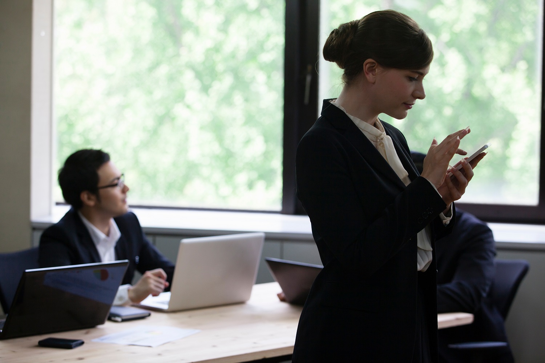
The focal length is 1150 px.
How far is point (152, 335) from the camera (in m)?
3.78
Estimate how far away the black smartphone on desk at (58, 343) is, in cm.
356.1
